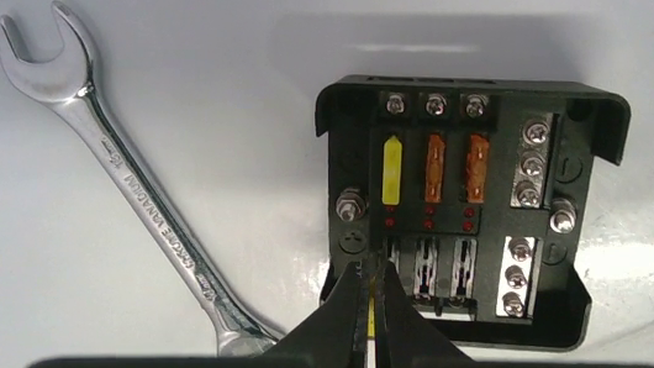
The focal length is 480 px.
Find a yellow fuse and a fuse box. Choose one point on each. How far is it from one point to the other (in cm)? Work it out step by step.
Yellow fuse: pixel (393, 148), depth ≈ 14.6 cm
Fuse box: pixel (459, 177), depth ≈ 15.1 cm
Gap across the image ≈ 2.3 cm
Depth gap = 15.1 − 14.6 = 0.5 cm
Straight-line distance = √(gap across the image² + depth gap²) = √(2.3² + 0.5²) = 2.4 cm
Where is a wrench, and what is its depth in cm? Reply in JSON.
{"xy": [61, 83], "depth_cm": 17.1}
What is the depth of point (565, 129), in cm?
14.5
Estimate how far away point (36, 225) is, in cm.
19.8
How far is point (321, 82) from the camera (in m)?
0.168
